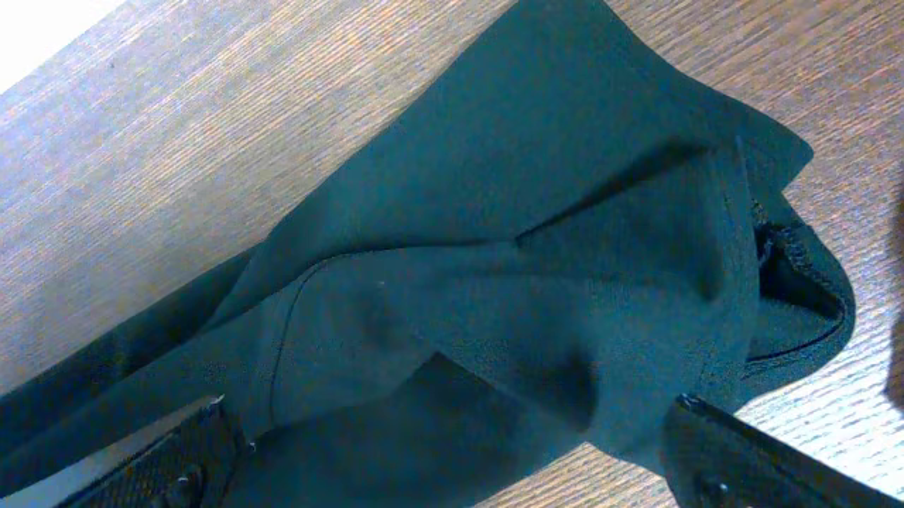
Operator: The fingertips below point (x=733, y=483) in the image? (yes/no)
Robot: No.
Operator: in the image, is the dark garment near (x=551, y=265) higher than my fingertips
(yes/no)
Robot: Yes.
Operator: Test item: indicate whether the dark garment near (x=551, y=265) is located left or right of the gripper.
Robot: Should be right.
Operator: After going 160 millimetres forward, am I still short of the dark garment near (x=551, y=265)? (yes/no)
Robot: no
